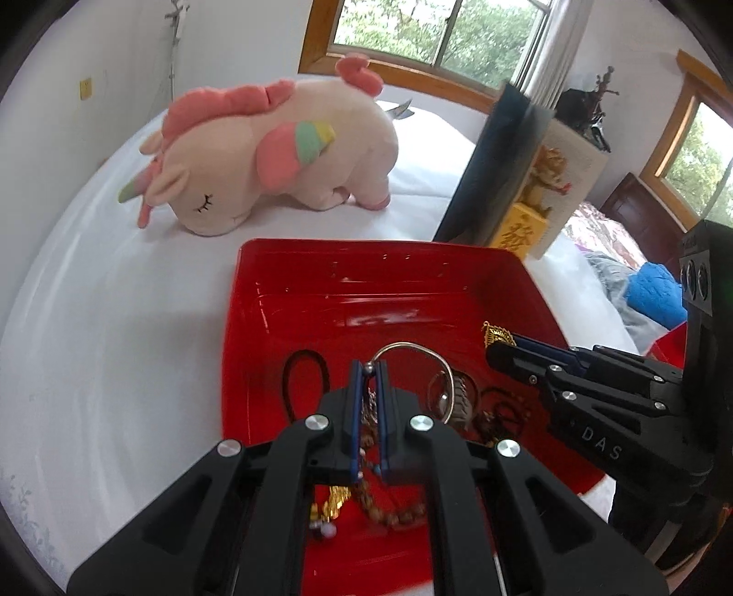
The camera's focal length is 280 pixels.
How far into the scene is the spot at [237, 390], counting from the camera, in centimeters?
15.0 cm or so.
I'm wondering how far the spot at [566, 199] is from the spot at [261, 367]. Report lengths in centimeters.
42.1 cm
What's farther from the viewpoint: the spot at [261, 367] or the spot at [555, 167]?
The spot at [555, 167] is farther.
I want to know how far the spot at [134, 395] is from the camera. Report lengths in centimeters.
15.5 cm from the camera.
